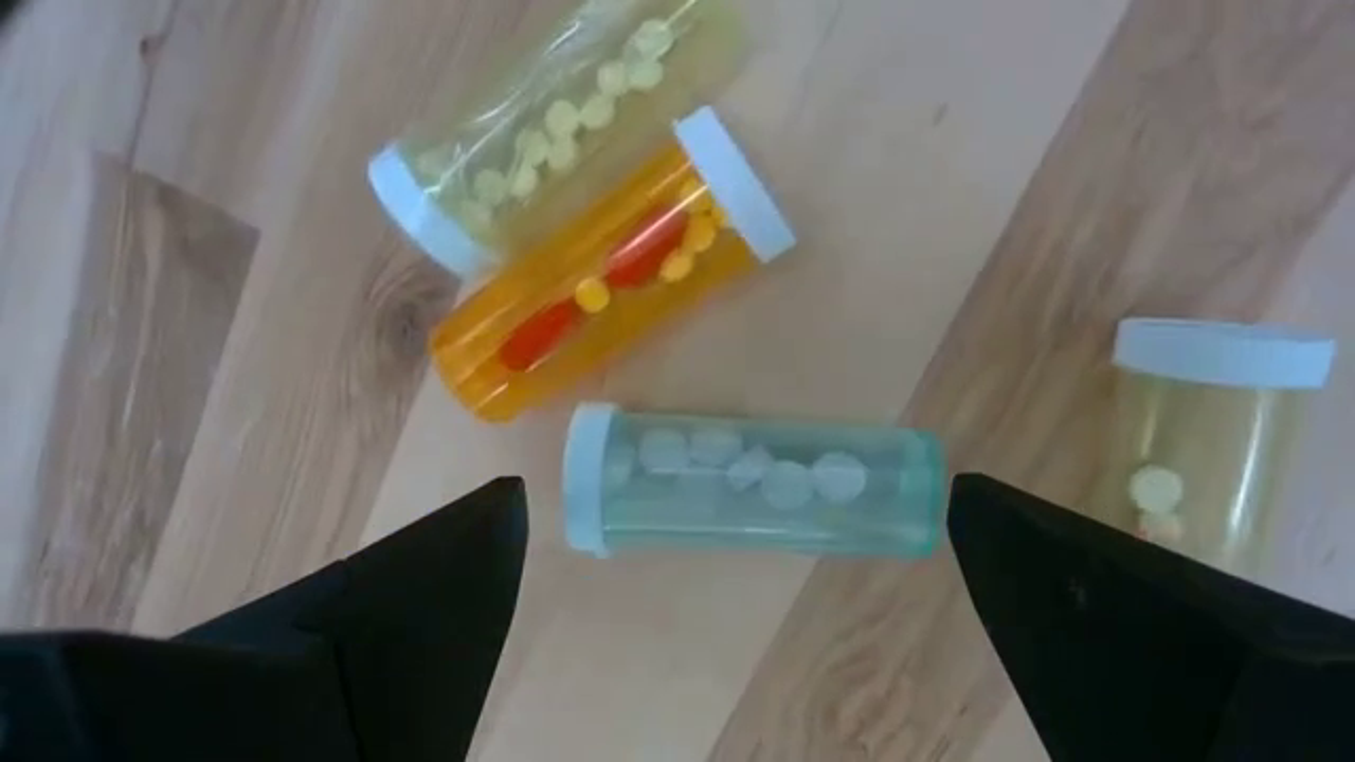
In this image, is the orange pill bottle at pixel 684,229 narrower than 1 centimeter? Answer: No.
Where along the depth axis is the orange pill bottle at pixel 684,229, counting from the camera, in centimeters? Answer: Around 11.9 centimeters.
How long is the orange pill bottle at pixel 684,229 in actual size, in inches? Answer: Around 2.5 inches.
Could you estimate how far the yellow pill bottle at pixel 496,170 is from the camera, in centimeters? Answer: Around 11.0 centimeters.
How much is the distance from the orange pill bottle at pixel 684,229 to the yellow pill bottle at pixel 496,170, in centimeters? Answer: Around 3.3 centimeters.
